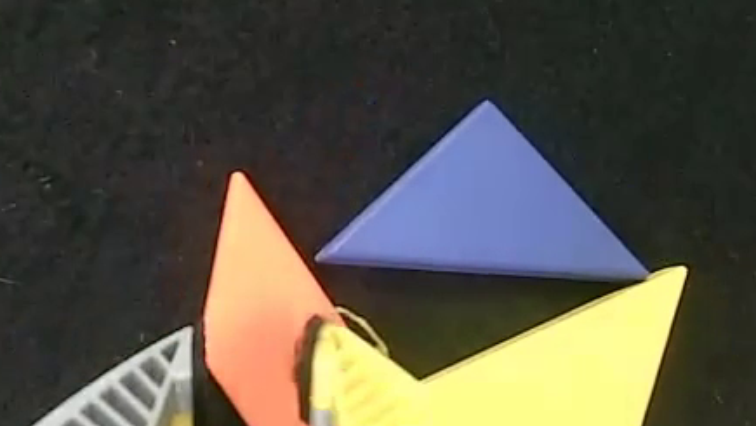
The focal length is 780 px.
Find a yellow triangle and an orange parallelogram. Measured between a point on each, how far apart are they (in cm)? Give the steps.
Yellow triangle: at (546, 407), depth ~ 15.6 cm
Orange parallelogram: at (263, 294), depth ~ 15.7 cm
Difference in the image plane ~ 6.0 cm
Depth difference = 15.7 - 15.6 = 0.1 cm
Straight-line distance = sqrt(difference in the image plane**2 + depth difference**2) = sqrt(6.0**2 + 0.1**2) = 6.0 cm
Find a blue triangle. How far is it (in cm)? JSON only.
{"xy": [480, 207], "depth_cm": 16.0}
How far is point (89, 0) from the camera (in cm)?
16.7
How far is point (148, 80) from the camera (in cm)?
16.5
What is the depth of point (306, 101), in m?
0.168
